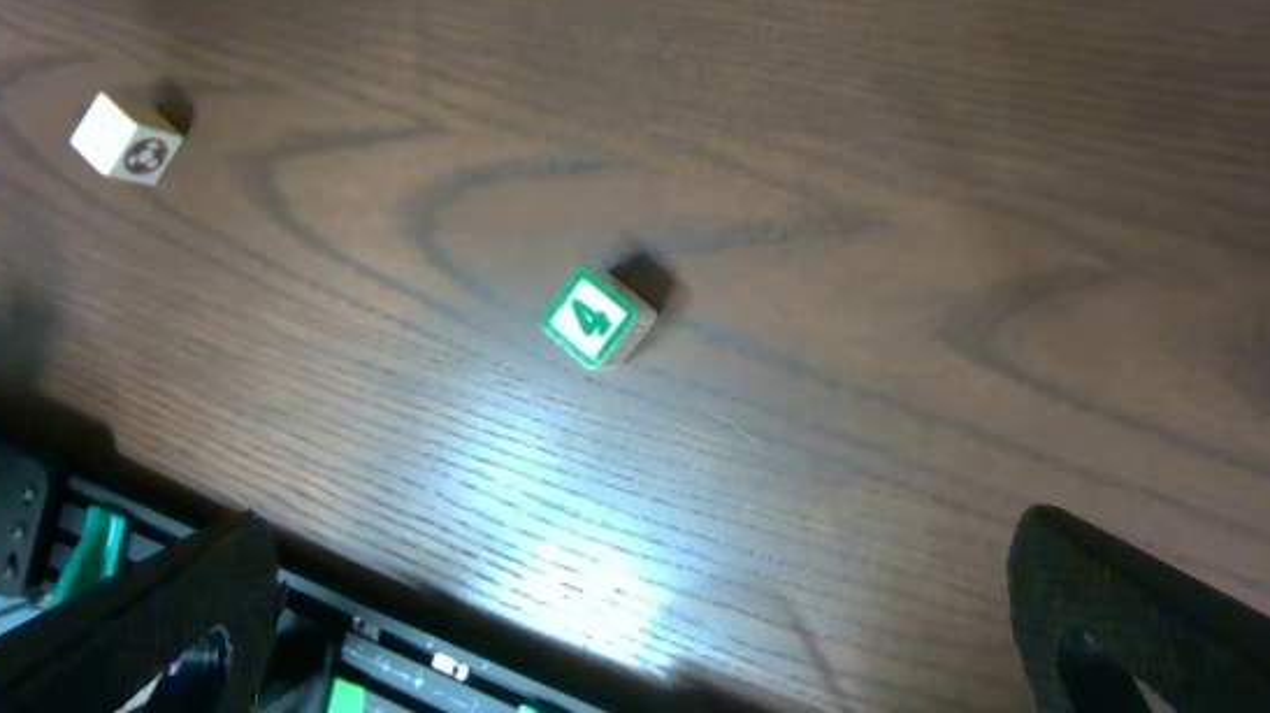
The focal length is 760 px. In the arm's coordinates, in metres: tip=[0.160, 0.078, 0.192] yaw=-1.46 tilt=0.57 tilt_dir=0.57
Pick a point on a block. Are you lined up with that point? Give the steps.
Block: at (124, 140)
Spot straight below the gripper: (779, 422)
Offset right in the image ≈ -0.303 m
Offset up in the image ≈ 0.126 m
Image right, in the arm's axes = (cos(yaw), sin(yaw)) = (cos(-1.46), sin(-1.46)) = (0.111, -0.994)
Image up, in the arm's axes = (-sin(yaw), cos(yaw)) = (0.994, 0.111)
Move = offset right × image right + offset up × image up = -0.303 × (0.111, -0.994) + 0.126 × (0.994, 0.111) = (0.092, 0.315) m
Target = tip + move = (0.160, 0.078) + (0.092, 0.315) = (0.252, 0.393) m
Length of the move = √(0.092² + 0.315²) = 0.328 m
Lined up (within 0.02 m)? 0.328 ≥ 0.02, so no
